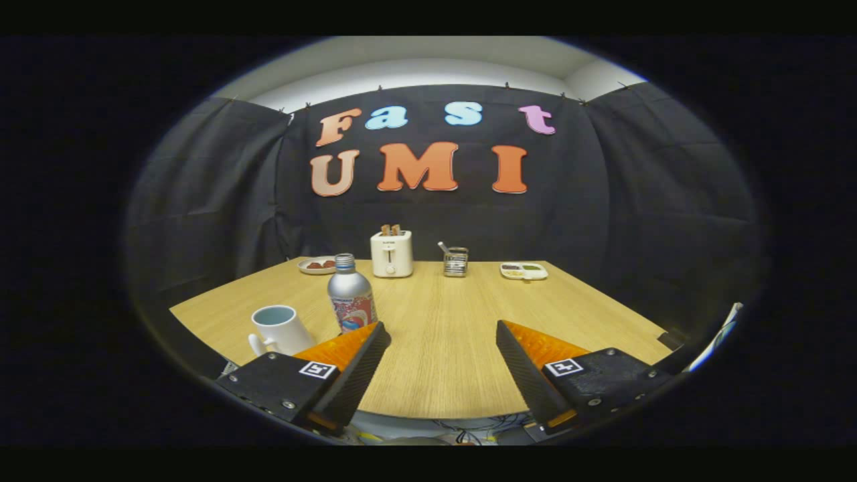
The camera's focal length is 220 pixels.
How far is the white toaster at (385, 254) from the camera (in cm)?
76.7
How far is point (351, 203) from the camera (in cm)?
96.8
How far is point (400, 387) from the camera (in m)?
0.230
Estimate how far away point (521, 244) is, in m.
0.909
